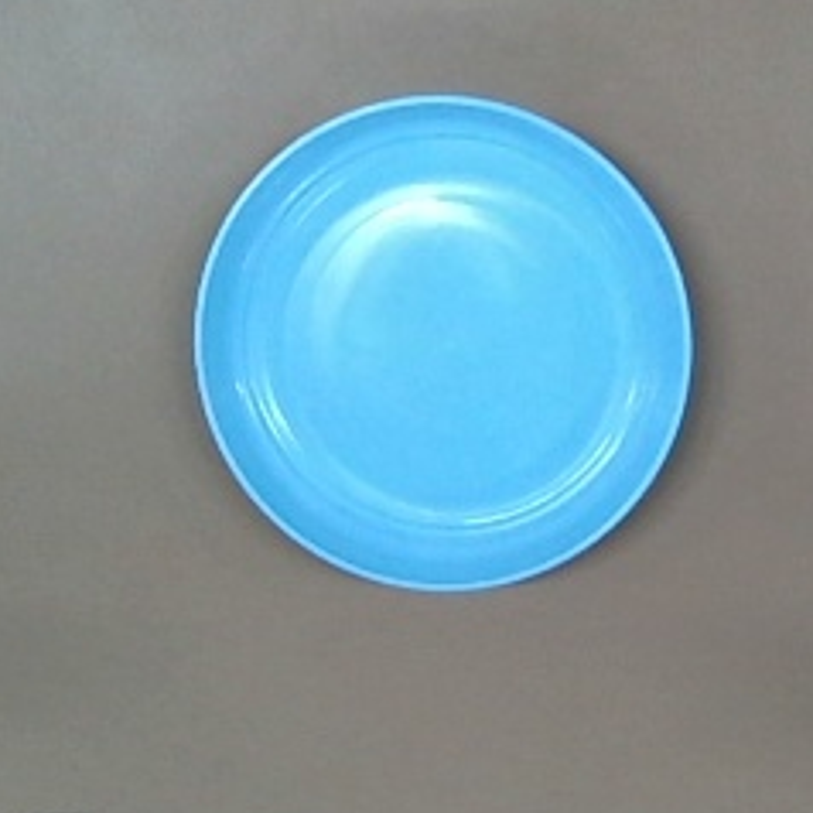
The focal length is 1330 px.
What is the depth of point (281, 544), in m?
0.567
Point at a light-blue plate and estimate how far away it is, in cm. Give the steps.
Position in the image: (445, 336)
Edge pixels: (193, 343), (695, 343)
Size in the image = 695 - 193 = 502 px
Real size ≈ 20.3 cm
Distance from the camera = focal length * real size / size in the image = 1330 * 20.3 / 502 = 53.8 cm
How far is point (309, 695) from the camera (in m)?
0.575
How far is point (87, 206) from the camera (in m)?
0.552
